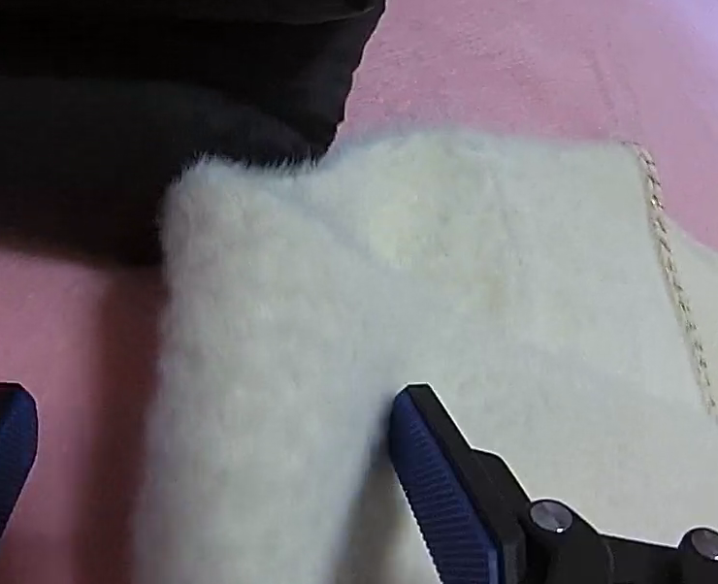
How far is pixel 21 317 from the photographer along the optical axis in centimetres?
11.4

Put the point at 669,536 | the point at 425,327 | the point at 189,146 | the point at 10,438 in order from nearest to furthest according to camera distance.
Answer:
1. the point at 10,438
2. the point at 189,146
3. the point at 425,327
4. the point at 669,536

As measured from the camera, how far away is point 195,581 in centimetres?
10.1

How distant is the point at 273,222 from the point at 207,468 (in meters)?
0.051

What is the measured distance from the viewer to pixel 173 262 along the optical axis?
0.384ft

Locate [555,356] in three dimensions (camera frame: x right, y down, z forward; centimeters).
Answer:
(6.2, 2.0, 17.9)

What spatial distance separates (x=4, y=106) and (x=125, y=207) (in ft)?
0.112

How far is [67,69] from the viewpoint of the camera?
0.100m

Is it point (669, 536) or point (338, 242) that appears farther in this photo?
point (669, 536)

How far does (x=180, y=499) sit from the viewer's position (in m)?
0.106

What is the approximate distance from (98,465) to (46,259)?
0.158 feet

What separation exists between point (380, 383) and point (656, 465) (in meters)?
0.131

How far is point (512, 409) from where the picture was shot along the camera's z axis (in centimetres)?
16.4

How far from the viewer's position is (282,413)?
0.376 ft

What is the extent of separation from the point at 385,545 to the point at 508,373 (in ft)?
0.208

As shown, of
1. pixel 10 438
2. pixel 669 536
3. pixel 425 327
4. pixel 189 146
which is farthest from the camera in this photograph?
pixel 669 536

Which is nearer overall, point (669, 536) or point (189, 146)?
point (189, 146)

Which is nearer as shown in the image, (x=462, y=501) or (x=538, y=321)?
(x=462, y=501)

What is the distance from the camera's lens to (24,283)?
117 mm

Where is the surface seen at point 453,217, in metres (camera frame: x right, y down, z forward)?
(0.028, -0.021, 0.173)

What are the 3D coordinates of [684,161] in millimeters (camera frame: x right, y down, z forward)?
(204, -71, 320)

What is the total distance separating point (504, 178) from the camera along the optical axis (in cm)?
19.0

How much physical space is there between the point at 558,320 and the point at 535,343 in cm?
1.5
